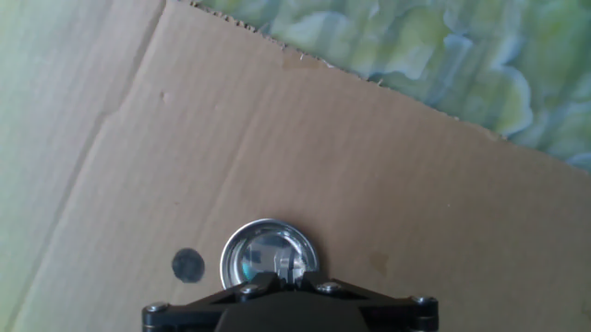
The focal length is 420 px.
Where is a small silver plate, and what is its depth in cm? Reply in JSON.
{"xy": [268, 247], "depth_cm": 25.6}
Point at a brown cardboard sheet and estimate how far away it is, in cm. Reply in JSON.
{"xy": [440, 212], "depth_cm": 26.7}
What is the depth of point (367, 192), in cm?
26.6
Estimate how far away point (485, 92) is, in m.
0.271
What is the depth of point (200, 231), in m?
0.268
